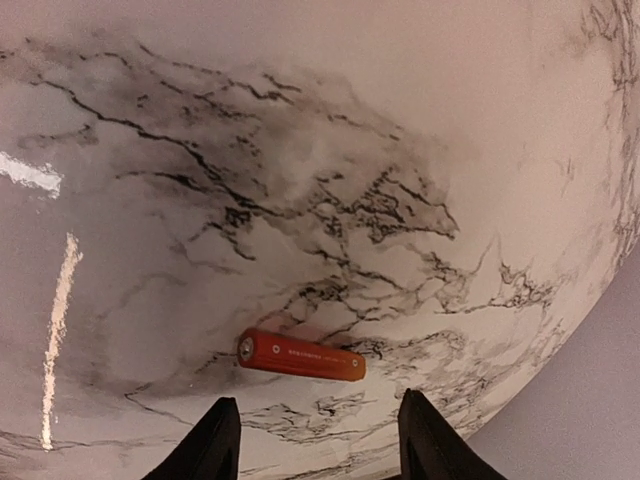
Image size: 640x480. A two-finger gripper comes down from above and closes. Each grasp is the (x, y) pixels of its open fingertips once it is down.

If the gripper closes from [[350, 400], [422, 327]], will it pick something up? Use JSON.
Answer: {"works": false, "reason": "misses"}

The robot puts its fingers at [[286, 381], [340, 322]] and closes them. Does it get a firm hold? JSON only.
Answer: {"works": true}

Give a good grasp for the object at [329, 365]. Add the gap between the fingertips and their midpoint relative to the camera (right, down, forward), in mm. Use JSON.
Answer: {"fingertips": [[267, 393], [350, 302]], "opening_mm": 43, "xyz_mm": [-2, 34, 99]}

